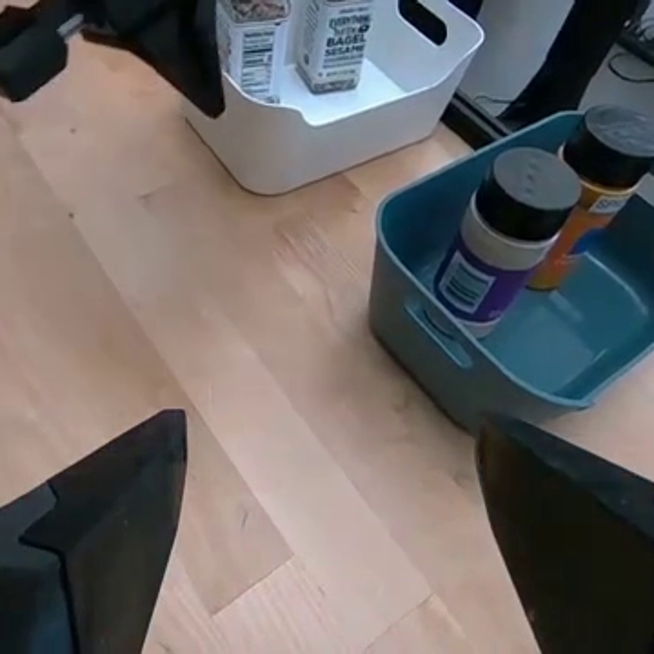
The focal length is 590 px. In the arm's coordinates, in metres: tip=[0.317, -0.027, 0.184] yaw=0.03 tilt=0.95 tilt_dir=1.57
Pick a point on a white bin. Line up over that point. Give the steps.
White bin: at (317, 100)
Where the gripper would land: (286, 604)
Gap right in the image ≈ 0.027 m
Gap up in the image ≈ 0.372 m
Image right, in the arm's axes = (cos(yaw), sin(yaw)) = (cos(0.03), sin(0.03)) = (1.000, 0.030)
Image up, in the arm's axes = (-sin(yaw), cos(yaw)) = (-0.030, 1.000)
Move = gap right · image right + gap up · image up = 0.027 · (1.000, 0.030) + 0.372 · (-0.030, 1.000) = (0.016, 0.373) m
New position = tip + move = (0.317, -0.027) + (0.016, 0.373) = (0.333, 0.346) m
Length of the move = √(0.016² + 0.373²) = 0.373 m
Lined up already (within 0.02 m)? 0.373 ≥ 0.02, so no
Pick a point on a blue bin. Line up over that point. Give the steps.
Blue bin: at (564, 273)
Where the gripper would land: (286, 604)
Gap right in the image ≈ 0.178 m
Gap up in the image ≈ 0.193 m
Image right, in the arm's axes = (cos(yaw), sin(yaw)) = (cos(0.03), sin(0.03)) = (1.000, 0.030)
Image up, in the arm's axes = (-sin(yaw), cos(yaw)) = (-0.030, 1.000)
Move = gap right · image right + gap up · image up = 0.178 · (1.000, 0.030) + 0.193 · (-0.030, 1.000) = (0.172, 0.198) m
New position = tip + move = (0.317, -0.027) + (0.172, 0.198) = (0.489, 0.171) m
Length of the move = √(0.172² + 0.198²) = 0.262 m
Lined up already (within 0.02 m)? 0.262 ≥ 0.02, so no
